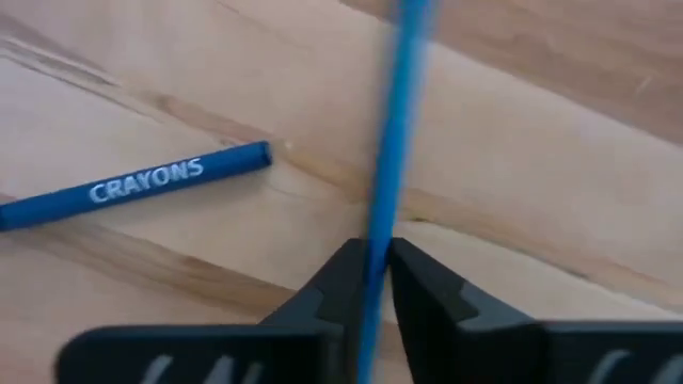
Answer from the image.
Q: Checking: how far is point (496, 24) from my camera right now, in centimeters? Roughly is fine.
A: Approximately 11 centimeters.
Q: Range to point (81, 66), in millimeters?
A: Approximately 97 millimeters.
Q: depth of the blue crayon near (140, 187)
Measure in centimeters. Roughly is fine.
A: Approximately 10 centimeters.
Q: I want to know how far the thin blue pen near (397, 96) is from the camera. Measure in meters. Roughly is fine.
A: Approximately 0.11 meters.
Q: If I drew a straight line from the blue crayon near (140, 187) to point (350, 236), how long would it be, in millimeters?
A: Approximately 64 millimeters.
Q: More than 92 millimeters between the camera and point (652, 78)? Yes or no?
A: Yes.
